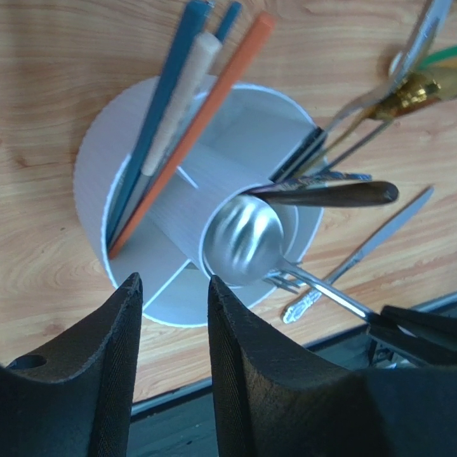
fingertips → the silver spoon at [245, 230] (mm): 73
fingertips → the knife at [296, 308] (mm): 340
